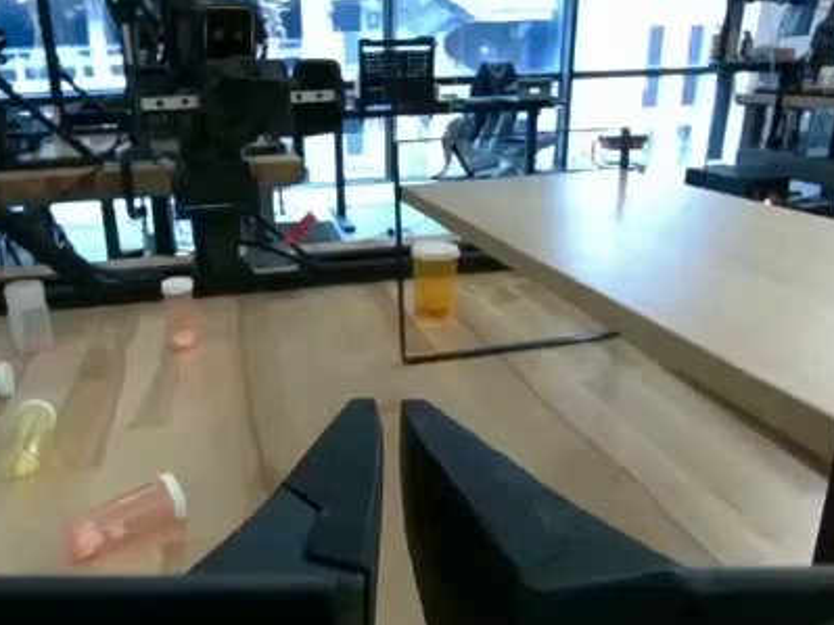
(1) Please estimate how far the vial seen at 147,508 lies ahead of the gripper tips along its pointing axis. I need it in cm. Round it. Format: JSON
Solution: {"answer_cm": 21}
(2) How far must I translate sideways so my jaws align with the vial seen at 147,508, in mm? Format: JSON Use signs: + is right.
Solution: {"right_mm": -114}
